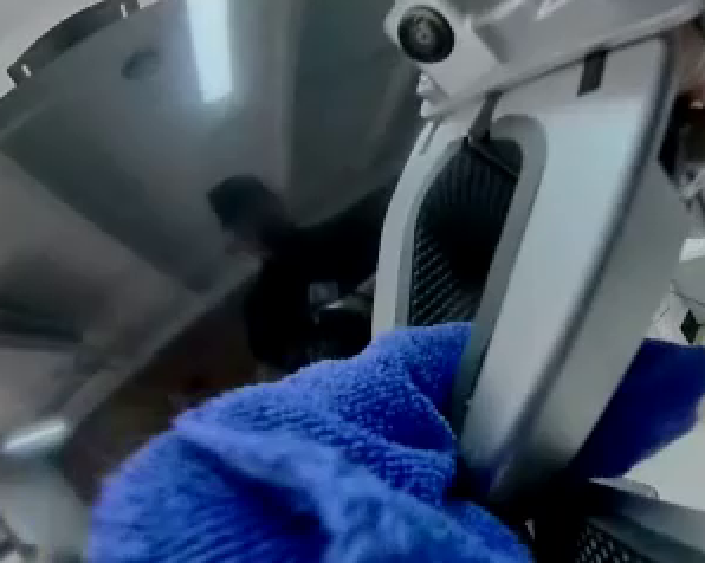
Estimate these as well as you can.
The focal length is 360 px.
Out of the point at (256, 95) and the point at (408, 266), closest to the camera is the point at (408, 266).
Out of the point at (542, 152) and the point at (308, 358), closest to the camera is the point at (542, 152).
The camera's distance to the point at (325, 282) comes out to 44 cm.
